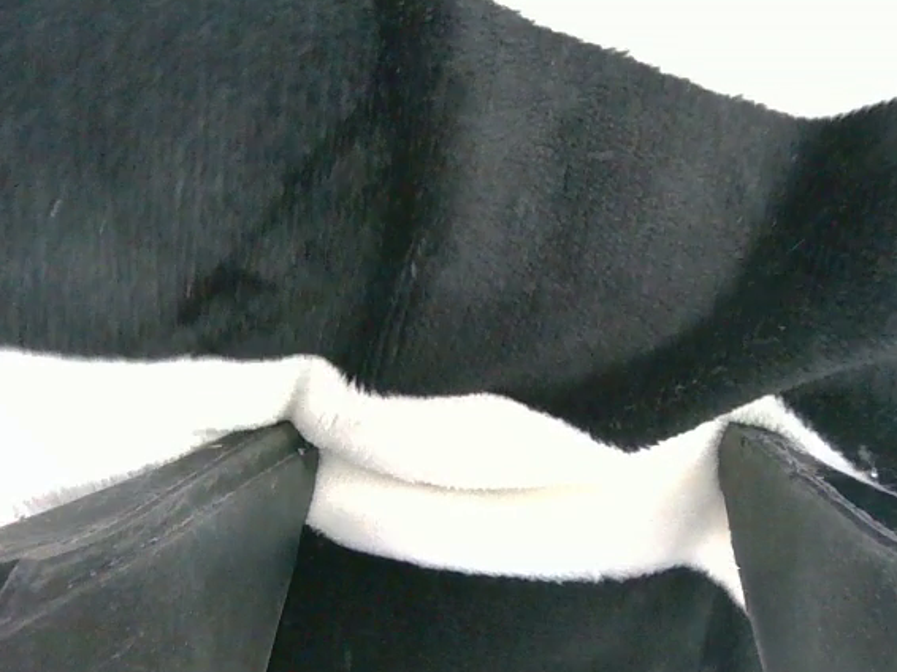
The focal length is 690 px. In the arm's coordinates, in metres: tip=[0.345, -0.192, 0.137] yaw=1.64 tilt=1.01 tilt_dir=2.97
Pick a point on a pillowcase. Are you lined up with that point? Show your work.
Pillowcase: at (533, 246)
Spot straight below the gripper: (511, 427)
Offset right in the picture: about -0.005 m, ignoring height (the point only appears right of the landing spot because of the viewpoint)
Offset up in the picture: about 0.034 m
Picture right, in the arm's axes = (cos(yaw), sin(yaw)) = (cos(1.64), sin(1.64)) = (-0.069, 0.998)
Picture up, in the arm's axes = (-sin(yaw), cos(yaw)) = (-0.998, -0.069)
Move = offset right * picture right + offset up * picture up = -0.005 * (-0.069, 0.998) + 0.034 * (-0.998, -0.069) = (-0.034, -0.007) m
New position = tip + move = (0.345, -0.192) + (-0.034, -0.007) = (0.311, -0.199) m
Length of the move = sqrt((-0.034)^2 + (-0.007)^2) = 0.035 m
Lined up (within 0.02 m)? 0.035 >= 0.02, so no
